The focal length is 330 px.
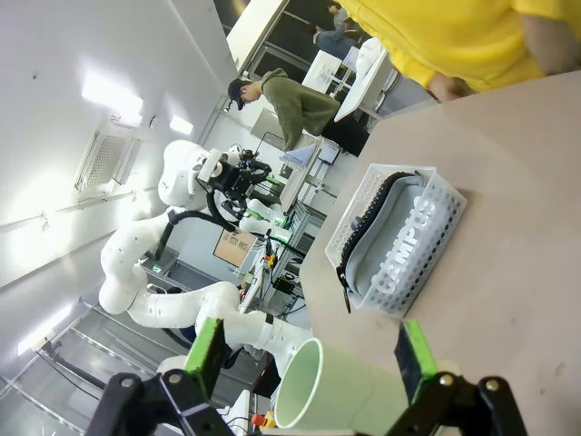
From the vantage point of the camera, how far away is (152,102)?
3.026 m

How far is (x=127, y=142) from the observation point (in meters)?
2.850

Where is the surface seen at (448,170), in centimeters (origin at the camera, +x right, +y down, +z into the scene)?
(26.0, -8.9, 49.9)

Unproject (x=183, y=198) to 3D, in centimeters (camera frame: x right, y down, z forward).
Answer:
(-29.1, -7.0, 85.9)

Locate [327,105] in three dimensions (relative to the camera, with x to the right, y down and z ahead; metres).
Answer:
(0.251, -0.822, 2.182)

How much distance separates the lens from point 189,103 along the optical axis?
12.984 feet

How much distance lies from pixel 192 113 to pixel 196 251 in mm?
2129

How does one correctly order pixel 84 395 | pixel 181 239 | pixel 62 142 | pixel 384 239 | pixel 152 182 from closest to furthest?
1. pixel 384 239
2. pixel 62 142
3. pixel 84 395
4. pixel 152 182
5. pixel 181 239

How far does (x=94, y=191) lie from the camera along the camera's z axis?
280.0 centimetres

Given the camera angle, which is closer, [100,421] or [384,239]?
[100,421]

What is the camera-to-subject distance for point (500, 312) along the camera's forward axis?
27.3 centimetres

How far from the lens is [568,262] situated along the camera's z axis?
0.215 m

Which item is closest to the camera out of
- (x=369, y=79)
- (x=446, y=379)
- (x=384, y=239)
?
(x=446, y=379)

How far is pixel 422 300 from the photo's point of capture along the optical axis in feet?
1.359

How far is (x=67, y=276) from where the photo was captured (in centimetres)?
281.9

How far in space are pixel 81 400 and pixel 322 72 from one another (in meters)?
4.707

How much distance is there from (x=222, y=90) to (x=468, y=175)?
16.960ft

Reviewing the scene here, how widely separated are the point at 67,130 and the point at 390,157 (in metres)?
2.295

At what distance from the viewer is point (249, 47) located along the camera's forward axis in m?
4.837

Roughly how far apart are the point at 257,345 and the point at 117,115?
8.117 feet

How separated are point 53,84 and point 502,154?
2318 mm

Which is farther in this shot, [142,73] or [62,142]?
[142,73]

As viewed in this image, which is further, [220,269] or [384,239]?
[220,269]
